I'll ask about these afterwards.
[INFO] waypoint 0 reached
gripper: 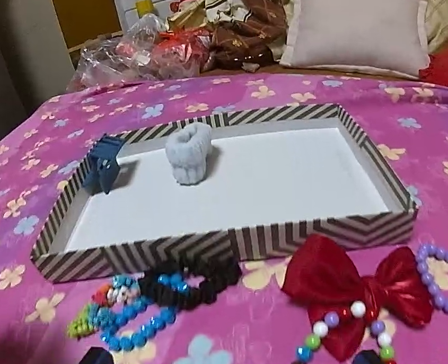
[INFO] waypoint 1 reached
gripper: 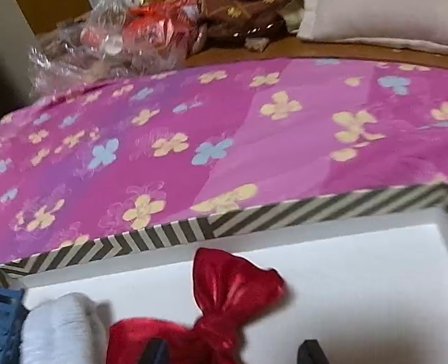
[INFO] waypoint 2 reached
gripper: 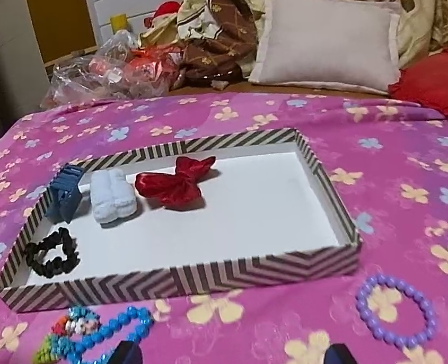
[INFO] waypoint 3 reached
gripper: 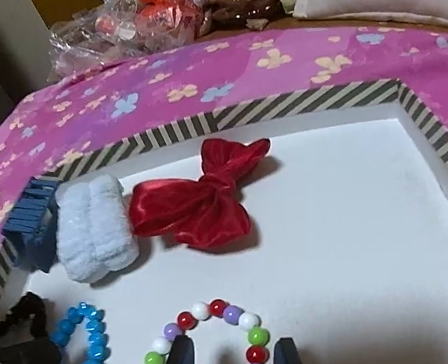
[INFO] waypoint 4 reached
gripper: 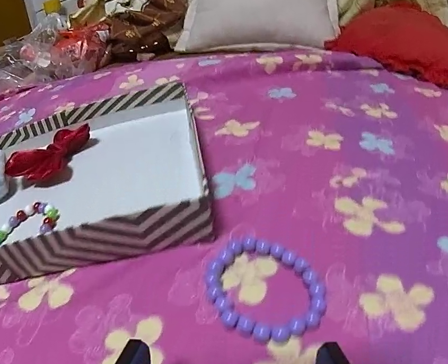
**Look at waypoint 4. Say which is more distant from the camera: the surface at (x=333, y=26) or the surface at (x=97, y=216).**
the surface at (x=333, y=26)

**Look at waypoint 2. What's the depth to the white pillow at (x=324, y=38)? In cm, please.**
80.8cm

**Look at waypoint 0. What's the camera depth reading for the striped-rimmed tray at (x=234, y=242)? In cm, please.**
23.3cm

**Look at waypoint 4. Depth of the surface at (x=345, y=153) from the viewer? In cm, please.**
27.9cm

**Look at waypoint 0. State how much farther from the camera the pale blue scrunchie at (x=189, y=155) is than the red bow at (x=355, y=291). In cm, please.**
14.2cm

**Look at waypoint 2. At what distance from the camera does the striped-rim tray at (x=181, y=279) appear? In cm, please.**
23.7cm

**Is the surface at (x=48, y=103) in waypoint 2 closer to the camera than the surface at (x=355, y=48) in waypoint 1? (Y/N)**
N

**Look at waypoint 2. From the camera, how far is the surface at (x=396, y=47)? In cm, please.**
79.5cm

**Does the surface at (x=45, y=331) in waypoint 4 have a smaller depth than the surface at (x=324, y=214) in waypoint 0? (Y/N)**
Y

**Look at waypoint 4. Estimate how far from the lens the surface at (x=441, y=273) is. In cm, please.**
16.4cm

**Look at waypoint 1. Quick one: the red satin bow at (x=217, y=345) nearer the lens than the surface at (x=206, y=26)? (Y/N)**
Y

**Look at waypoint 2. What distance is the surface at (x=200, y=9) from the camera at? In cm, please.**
95.0cm

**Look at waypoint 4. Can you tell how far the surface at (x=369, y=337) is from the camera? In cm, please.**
13.9cm

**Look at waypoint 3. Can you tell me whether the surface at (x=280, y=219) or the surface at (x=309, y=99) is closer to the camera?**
the surface at (x=280, y=219)

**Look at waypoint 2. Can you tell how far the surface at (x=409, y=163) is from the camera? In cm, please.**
39.6cm

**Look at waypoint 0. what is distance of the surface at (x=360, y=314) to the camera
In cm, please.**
17.3cm

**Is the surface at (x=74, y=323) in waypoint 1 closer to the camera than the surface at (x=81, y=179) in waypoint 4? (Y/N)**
Y

